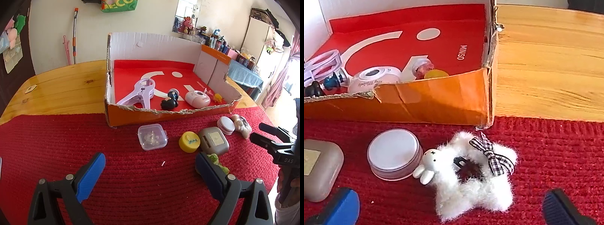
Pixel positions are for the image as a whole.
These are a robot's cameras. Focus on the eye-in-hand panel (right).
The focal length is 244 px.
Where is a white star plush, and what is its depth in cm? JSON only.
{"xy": [475, 182], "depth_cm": 14.1}
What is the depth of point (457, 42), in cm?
29.1
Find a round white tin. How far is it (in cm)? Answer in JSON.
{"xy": [394, 153], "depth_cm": 16.6}
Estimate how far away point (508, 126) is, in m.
0.188
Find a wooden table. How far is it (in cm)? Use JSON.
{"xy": [577, 60], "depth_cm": 25.6}
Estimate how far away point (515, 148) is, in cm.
17.2
